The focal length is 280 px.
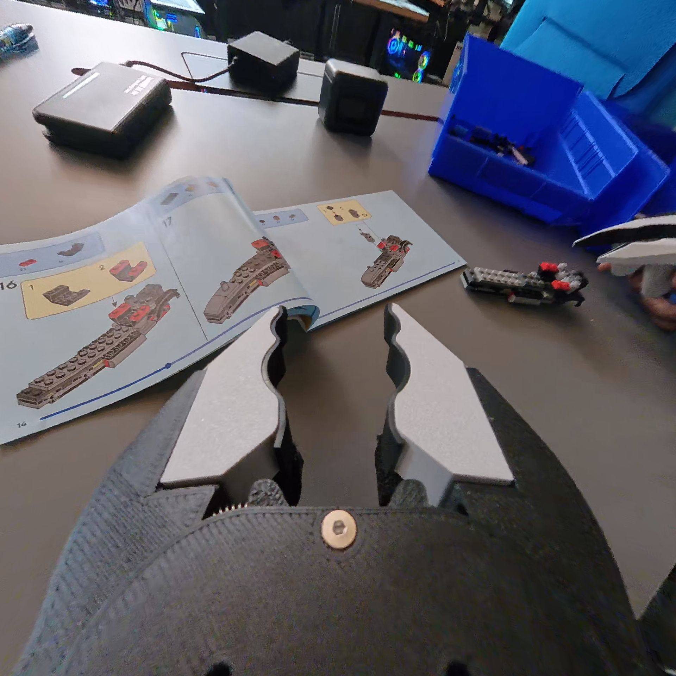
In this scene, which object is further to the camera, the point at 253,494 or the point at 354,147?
the point at 354,147

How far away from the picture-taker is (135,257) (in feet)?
0.593

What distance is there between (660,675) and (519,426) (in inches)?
8.16

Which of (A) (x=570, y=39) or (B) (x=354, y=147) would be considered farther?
(A) (x=570, y=39)

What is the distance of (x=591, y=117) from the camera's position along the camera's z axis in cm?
40.6

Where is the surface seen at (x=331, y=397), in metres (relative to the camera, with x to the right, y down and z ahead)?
(-0.004, 0.037, 0.178)

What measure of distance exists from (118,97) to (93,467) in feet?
1.011

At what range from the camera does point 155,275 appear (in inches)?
6.87

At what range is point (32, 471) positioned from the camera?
12.3 cm

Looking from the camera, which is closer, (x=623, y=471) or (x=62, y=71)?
(x=623, y=471)

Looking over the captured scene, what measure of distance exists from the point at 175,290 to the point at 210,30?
2.356 meters

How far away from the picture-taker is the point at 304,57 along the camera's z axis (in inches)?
116.68

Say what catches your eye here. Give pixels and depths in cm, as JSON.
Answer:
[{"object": "cube", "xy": [351, 97], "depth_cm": 34.8}, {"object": "open instruction booklet", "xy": [205, 288], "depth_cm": 16.6}]

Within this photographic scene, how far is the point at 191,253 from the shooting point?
0.176 m

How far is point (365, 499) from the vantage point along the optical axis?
15.3 cm

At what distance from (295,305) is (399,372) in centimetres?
8.4

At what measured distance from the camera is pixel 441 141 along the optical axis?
1.106 ft

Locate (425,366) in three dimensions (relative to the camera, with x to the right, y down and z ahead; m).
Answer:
(0.029, 0.009, 0.093)
